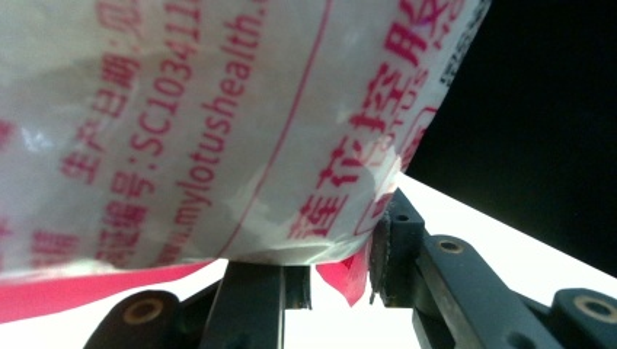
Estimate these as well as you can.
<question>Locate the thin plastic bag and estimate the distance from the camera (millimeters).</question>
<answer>(219, 124), 47 millimeters</answer>
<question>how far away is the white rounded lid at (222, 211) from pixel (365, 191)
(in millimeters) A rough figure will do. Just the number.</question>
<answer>not in the image</answer>
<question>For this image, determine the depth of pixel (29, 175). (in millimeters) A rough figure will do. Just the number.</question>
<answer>45</answer>
